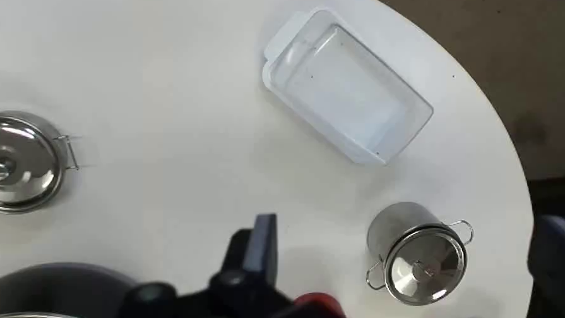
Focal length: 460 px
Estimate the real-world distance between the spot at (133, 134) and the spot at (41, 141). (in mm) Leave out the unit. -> 83
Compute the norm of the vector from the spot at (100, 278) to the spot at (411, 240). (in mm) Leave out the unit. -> 340
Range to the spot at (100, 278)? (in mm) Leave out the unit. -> 514
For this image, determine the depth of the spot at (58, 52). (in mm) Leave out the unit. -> 460
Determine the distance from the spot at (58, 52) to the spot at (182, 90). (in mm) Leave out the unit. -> 117
